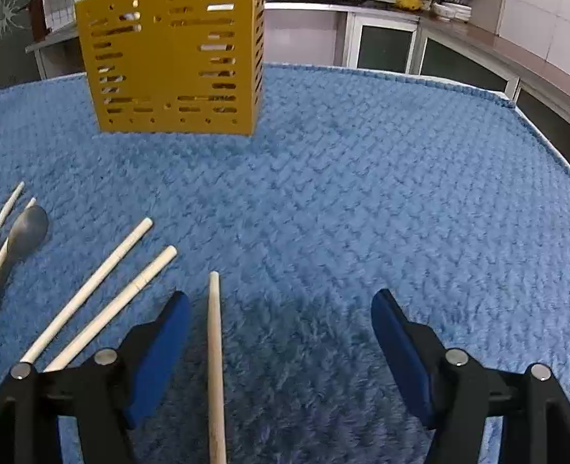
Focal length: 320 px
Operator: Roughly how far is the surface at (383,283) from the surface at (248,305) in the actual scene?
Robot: around 7.1 cm
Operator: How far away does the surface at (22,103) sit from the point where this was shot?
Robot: around 31.7 cm
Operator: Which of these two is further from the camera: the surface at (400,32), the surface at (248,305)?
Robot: the surface at (400,32)
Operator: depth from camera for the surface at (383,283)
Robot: around 16.2 cm
